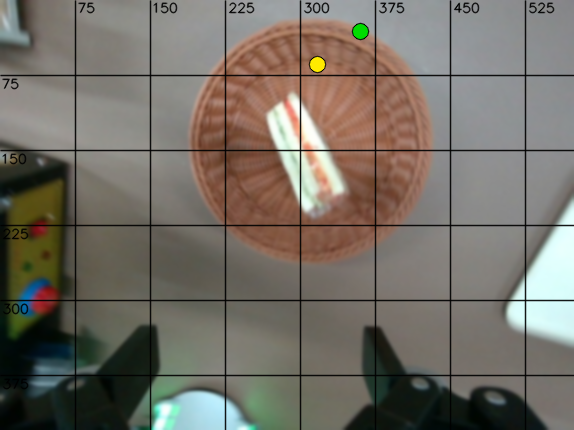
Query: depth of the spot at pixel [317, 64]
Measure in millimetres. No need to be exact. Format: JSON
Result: {"value_mm": 426}
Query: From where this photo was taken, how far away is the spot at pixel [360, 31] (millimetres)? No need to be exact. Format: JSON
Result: {"value_mm": 370}
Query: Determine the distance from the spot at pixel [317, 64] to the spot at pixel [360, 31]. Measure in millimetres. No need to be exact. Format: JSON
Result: {"value_mm": 71}
